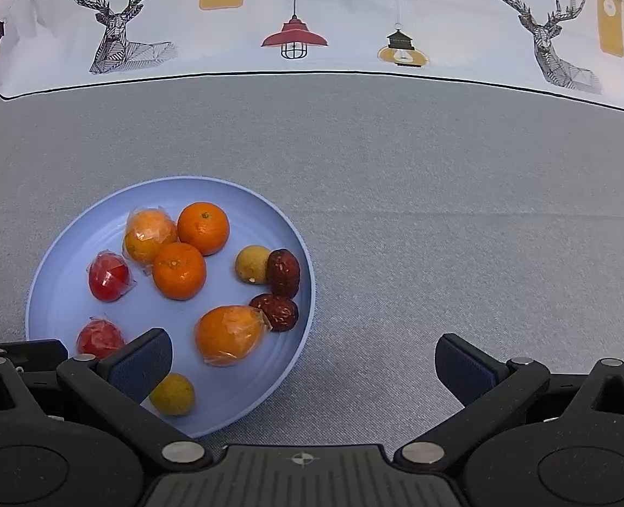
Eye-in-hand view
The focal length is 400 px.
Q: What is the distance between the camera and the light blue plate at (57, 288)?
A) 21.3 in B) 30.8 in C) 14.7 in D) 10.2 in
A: D)
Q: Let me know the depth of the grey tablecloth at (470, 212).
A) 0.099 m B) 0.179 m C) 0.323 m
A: C)
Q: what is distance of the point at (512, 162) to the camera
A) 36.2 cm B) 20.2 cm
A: A)
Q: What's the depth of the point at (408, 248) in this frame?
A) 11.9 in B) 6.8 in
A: A)
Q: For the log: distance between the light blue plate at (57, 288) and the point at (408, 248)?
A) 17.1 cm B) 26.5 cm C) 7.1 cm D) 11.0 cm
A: B)
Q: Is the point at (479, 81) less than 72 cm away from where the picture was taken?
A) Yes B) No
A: A)
